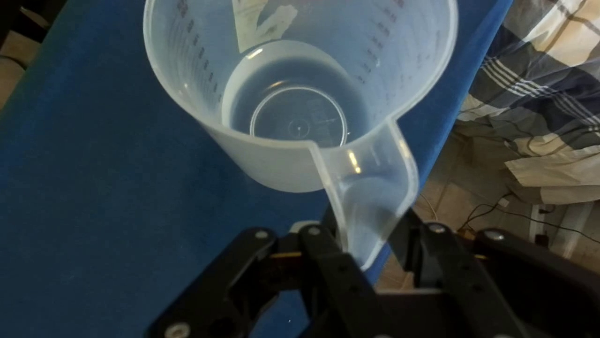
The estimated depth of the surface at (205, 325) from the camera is eighty-four millimetres.
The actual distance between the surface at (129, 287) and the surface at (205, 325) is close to two hundred forty-one millimetres.
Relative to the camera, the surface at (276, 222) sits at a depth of three hundred thirteen millimetres.
